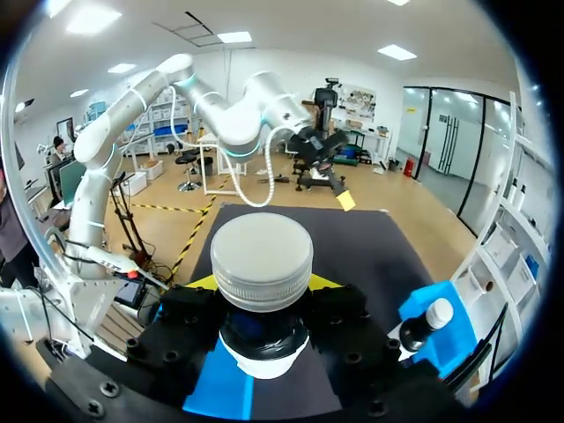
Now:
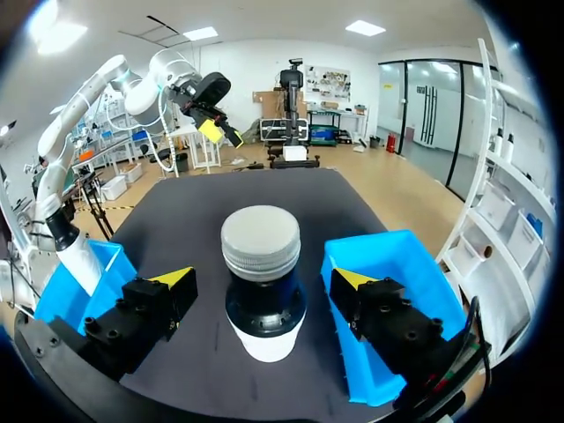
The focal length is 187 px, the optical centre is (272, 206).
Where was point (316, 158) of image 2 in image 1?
[342, 178]
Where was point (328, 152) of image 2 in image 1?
[349, 172]
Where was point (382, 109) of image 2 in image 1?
[402, 132]
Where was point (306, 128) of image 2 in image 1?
hidden
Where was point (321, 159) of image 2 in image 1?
[345, 180]
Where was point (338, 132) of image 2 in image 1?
[360, 152]
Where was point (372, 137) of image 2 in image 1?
[391, 160]
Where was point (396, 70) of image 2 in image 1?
[420, 95]
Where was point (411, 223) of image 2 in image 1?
[425, 251]
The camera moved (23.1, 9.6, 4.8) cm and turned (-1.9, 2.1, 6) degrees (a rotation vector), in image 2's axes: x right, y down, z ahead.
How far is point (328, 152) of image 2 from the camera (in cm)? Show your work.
Same point in image 1: (349, 172)
Lens distortion: too large to triangulate
Depth by eye: about 325.6 cm
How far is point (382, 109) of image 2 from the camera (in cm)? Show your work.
Same point in image 1: (402, 132)
Lens distortion: too large to triangulate
Depth by eye: about 366.8 cm
